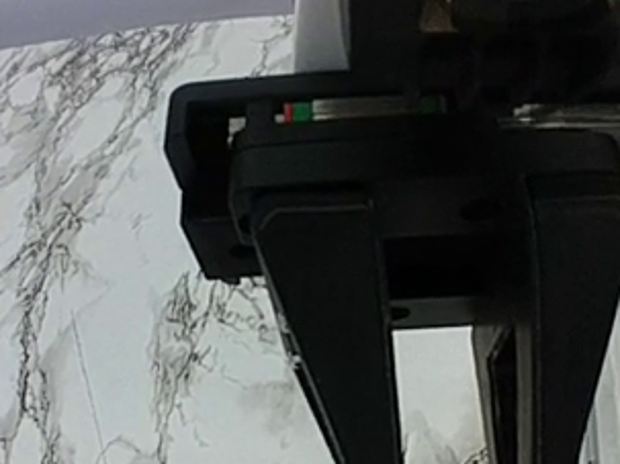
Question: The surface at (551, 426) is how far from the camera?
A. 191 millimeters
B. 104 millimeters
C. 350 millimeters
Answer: B.

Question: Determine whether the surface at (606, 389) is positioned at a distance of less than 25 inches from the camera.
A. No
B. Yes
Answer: B.

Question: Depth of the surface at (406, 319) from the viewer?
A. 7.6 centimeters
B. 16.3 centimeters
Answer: B.

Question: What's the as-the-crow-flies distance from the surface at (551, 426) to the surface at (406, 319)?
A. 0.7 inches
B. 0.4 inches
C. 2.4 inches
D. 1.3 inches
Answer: C.

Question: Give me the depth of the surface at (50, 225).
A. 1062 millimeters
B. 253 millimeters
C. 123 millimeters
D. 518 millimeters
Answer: D.

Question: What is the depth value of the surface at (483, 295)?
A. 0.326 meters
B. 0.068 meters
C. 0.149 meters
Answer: C.

